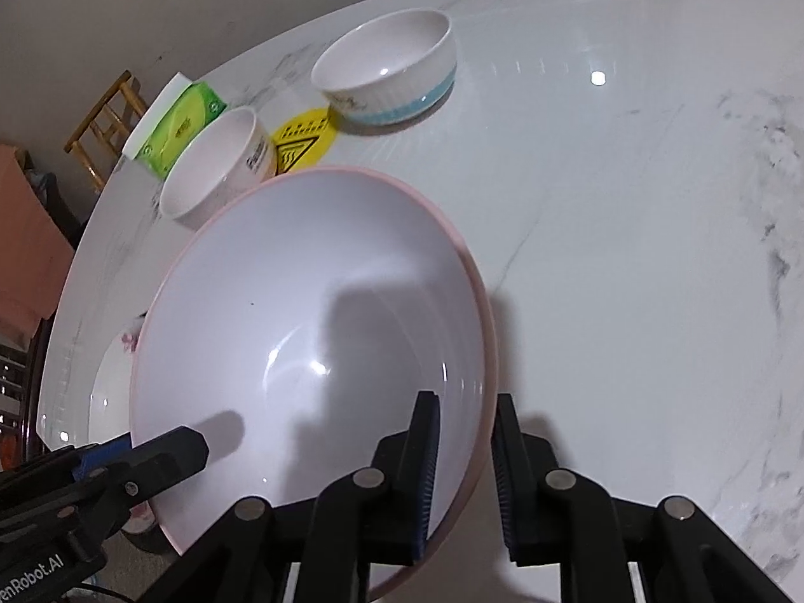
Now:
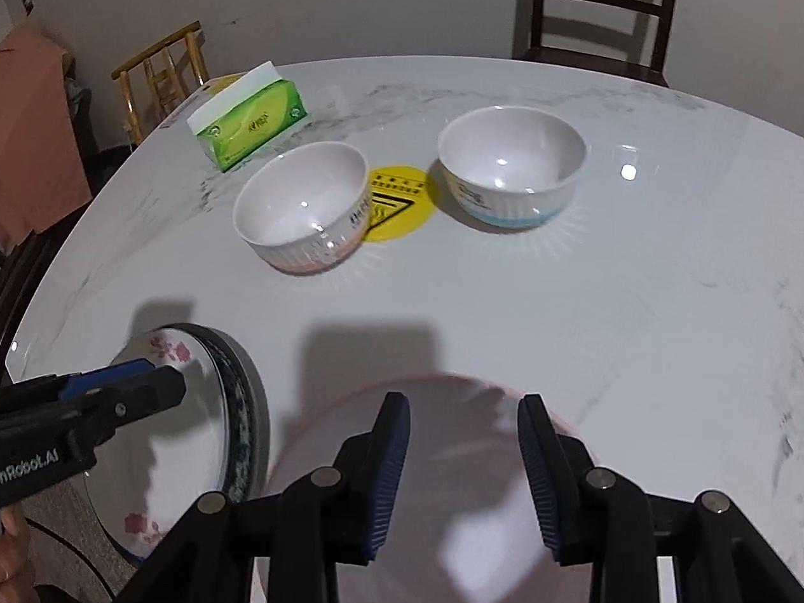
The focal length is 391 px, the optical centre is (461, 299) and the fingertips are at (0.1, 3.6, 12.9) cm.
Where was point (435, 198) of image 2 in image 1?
[336, 125]
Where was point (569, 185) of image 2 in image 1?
[434, 57]
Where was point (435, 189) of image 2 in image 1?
[335, 118]
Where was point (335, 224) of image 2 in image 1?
[233, 172]
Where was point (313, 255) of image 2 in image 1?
[224, 207]
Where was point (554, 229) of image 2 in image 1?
[449, 109]
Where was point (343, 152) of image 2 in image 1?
[238, 115]
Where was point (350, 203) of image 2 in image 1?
[243, 150]
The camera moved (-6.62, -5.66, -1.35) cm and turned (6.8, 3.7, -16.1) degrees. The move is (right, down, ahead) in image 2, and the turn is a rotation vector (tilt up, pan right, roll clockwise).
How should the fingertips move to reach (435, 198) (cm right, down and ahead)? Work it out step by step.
Match in image 1: (336, 125)
Lens distortion: too large to triangulate
Estimated depth ≈ 33.7 cm
Right of the camera ≈ -2.4 cm
Down from the camera ≈ -9.0 cm
From the fingertips = (right, down, depth) - fingertips = (-2.4, -9.0, 33.7) - (0.1, 3.6, 12.9) = (-2.5, -12.6, 20.8) cm
Would the fingertips close on that exact spot? no
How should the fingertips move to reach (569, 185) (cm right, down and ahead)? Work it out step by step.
Match in image 1: (434, 57)
Lens distortion: large, but it mostly cancels out here
Corrected for the turn = (434, 57) rotated by (-6.8, -3.7, 16.1) degrees = (469, 115)
Parallax in x = 469 - 569 = -100 px
Pixels from centre = 469 - 461 = 8 px
Depth = (focal length × move right - pixels from centre × move ahead) / parallax = (391 × (-6.62) - 8 × (-1.35)) / (-100) = (-2588.42 - (-10.8)) / (-100) = -2577.62 / (-100) = 25.8 cm
Right of the camera ≈ 7.5 cm
Down from the camera ≈ -8.0 cm
From the fingertips = (right, down, depth) - fingertips = (7.5, -8.0, 25.8) - (0.1, 3.6, 12.9) = (7.4, -11.6, 12.9) cm
Would the fingertips close on that exact spot? no
